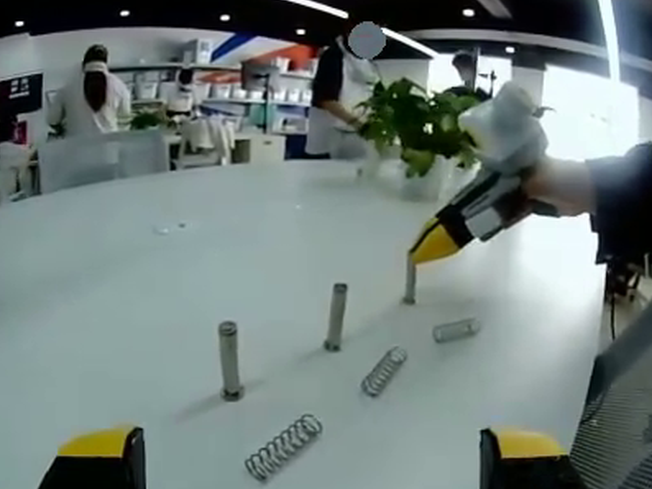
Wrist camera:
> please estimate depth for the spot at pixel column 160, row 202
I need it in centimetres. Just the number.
69.4
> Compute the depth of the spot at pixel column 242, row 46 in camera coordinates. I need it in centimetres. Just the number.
394.4
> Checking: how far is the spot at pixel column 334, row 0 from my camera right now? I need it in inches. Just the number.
146.0
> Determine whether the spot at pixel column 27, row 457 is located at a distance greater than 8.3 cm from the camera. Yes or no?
Yes.
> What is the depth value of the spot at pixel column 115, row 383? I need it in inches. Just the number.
8.1
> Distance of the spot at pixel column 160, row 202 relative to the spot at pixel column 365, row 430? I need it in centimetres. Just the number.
66.4
